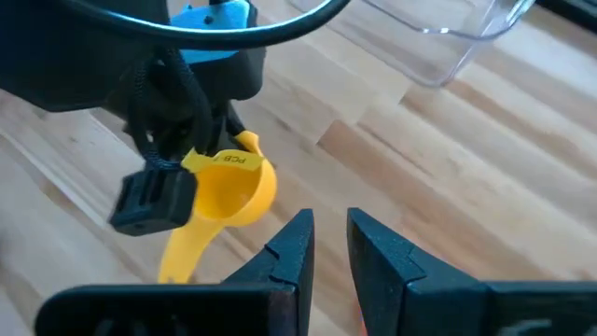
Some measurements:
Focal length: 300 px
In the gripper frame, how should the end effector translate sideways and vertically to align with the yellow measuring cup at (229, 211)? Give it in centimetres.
It's 7.1 centimetres to the left and 6.1 centimetres down in the gripper's frame.

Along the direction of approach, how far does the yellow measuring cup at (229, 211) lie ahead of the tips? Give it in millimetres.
Something like 118 millimetres.

